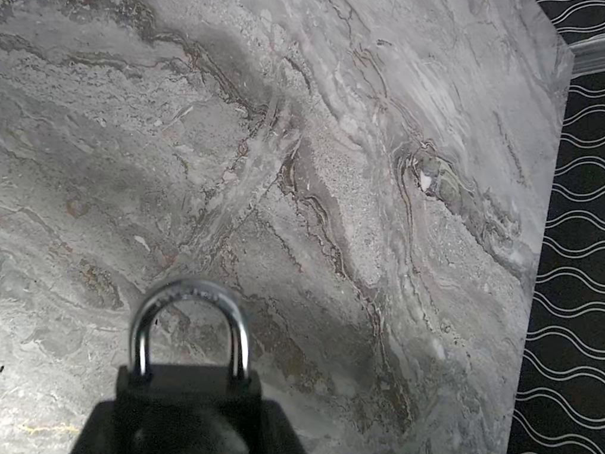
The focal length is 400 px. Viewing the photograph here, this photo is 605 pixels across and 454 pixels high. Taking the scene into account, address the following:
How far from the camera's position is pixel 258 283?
0.332 m

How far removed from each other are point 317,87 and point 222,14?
4.27 inches

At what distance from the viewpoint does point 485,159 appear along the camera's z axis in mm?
569

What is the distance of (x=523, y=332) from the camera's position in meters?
0.660

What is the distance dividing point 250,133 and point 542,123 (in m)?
0.516

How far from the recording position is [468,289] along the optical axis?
1.832 feet

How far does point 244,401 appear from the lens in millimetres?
86

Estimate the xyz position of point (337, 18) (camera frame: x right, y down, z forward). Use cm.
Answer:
(2.8, -17.8, 37.5)

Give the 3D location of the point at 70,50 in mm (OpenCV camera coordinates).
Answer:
(-141, -102, 213)

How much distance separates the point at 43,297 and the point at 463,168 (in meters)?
0.475

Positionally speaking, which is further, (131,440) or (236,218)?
(236,218)

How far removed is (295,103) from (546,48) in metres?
0.493

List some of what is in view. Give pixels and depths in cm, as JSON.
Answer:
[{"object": "black padlock", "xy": [186, 449], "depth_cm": 8.0}]

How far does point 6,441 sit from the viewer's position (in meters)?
0.206

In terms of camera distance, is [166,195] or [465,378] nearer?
[166,195]

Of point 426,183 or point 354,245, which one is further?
point 426,183

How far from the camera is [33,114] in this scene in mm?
201

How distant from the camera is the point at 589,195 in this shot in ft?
2.379
